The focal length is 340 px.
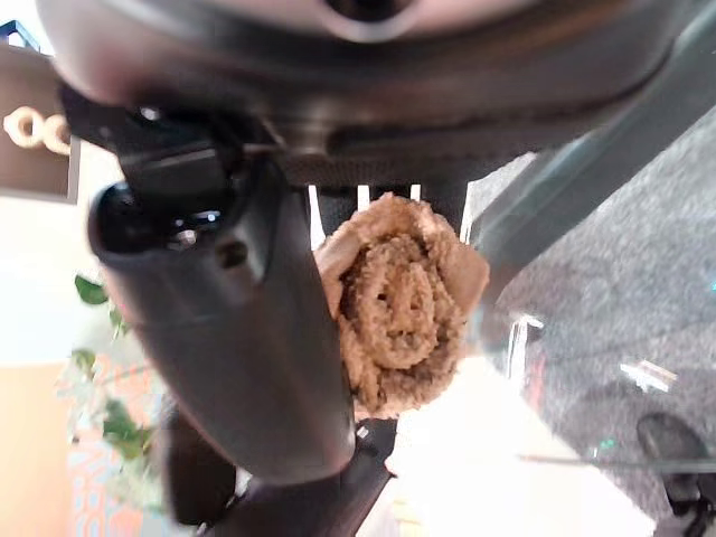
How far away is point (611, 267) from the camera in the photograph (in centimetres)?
55.2

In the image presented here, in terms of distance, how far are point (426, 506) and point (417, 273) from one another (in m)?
1.04

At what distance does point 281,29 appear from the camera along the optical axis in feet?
0.15

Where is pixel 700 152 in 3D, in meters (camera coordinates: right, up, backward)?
(0.486, 0.175, -0.471)

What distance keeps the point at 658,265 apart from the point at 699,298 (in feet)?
0.21

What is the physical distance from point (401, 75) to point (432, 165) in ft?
0.07

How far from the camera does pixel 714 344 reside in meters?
0.46

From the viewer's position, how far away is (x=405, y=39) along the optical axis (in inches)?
1.82

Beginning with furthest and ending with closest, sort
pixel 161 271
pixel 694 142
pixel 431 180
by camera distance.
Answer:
1. pixel 694 142
2. pixel 431 180
3. pixel 161 271

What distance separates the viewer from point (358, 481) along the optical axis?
16.9 cm

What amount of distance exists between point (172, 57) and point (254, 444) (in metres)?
0.08

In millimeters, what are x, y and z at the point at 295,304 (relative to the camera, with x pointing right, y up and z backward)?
(-12, -6, -67)

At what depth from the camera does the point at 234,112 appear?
55mm

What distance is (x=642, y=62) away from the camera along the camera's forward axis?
49mm

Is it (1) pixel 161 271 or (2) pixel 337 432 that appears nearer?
(1) pixel 161 271

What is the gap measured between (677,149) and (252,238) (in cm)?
67.5

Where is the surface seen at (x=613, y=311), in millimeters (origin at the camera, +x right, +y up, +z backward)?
(417, -56, -549)

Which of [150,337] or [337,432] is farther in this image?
[337,432]

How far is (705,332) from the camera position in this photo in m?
0.46

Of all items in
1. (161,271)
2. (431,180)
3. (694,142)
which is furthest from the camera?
(694,142)

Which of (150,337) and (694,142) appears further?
(694,142)

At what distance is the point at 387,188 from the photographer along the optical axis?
8.8 centimetres

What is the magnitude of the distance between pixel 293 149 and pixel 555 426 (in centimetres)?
73.8
